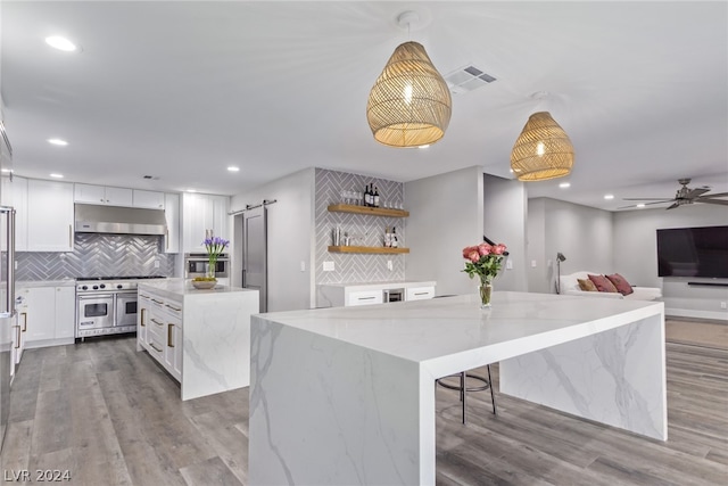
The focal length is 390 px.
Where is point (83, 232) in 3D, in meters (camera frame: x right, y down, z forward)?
(-4.21, -0.15, 5.88)

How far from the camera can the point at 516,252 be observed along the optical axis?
17.4ft

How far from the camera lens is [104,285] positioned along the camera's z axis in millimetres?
5582

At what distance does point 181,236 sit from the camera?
6.44 metres

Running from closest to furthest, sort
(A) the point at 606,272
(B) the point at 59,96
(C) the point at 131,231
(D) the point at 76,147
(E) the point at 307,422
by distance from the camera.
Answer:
1. (E) the point at 307,422
2. (B) the point at 59,96
3. (D) the point at 76,147
4. (C) the point at 131,231
5. (A) the point at 606,272

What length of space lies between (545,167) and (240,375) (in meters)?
3.01

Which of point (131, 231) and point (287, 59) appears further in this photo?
point (131, 231)

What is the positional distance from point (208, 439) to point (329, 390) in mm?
1633

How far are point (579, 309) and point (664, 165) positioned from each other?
378 cm

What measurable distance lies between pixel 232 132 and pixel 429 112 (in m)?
2.32

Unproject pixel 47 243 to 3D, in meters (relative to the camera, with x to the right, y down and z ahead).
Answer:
(-4.39, 0.00, 5.43)

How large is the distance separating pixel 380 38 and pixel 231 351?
2834 millimetres

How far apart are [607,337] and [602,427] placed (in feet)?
2.06

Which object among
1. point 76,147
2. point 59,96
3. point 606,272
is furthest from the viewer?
point 606,272

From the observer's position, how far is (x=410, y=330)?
1.54m

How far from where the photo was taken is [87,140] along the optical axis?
3.59 m

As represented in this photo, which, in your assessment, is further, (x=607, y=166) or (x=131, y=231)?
(x=131, y=231)

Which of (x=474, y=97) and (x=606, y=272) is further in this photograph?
(x=606, y=272)

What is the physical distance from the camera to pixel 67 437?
8.39 ft

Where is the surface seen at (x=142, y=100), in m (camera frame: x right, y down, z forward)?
(-1.53, -0.98, 2.71)

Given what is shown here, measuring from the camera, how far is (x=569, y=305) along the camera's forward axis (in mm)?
2359

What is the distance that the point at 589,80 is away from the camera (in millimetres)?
2447

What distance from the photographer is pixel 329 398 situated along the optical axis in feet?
4.51
